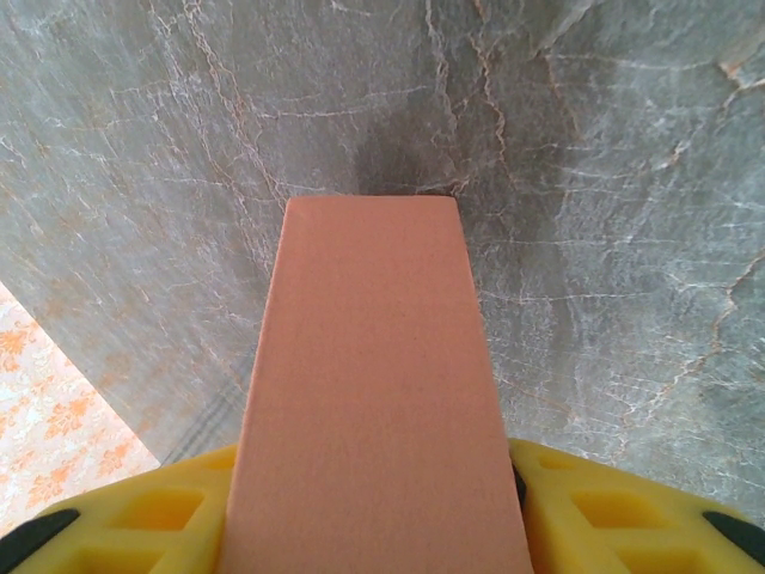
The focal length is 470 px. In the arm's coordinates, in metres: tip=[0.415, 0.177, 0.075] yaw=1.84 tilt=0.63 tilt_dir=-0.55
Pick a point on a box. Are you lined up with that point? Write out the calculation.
Box: at (372, 395)
Spot straight below the gripper: (488, 271)
Gap right in the image ≈ -0.002 m
Gap up in the image ≈ 0.026 m, ignoring height (the point only appears below the landing spot because of the viewpoint)
Image right, in the arm's axes = (cos(yaw), sin(yaw)) = (cos(1.84), sin(1.84)) = (-0.266, 0.964)
Image up, in the arm's axes = (-sin(yaw), cos(yaw)) = (-0.964, -0.266)
Move = gap right × image right + gap up × image up = -0.002 × (-0.266, 0.964) + 0.026 × (-0.964, -0.266) = (-0.025, -0.009) m
Goal = tip + move = (0.415, 0.177) + (-0.025, -0.009) = (0.390, 0.168) m
Length of the move = √((-0.025)² + (-0.009)²) = 0.027 m
Lined up (within 0.02 m)? 0.027 ≥ 0.02, so no
